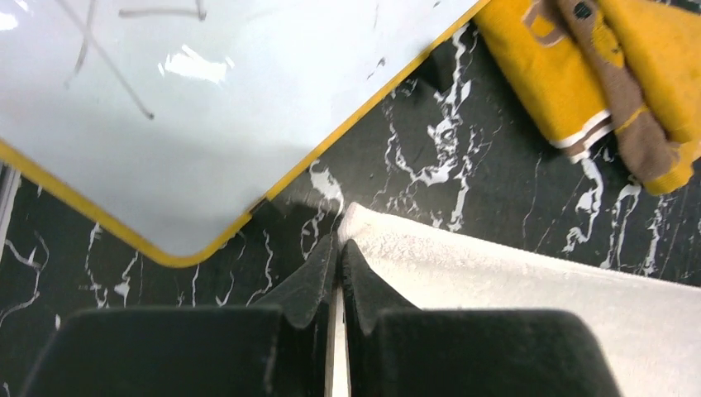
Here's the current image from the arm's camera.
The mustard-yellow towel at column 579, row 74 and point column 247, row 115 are 9.5 in apart.
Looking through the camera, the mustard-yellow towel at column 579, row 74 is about 10.3 in away.
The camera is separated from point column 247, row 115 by 7.1 in.
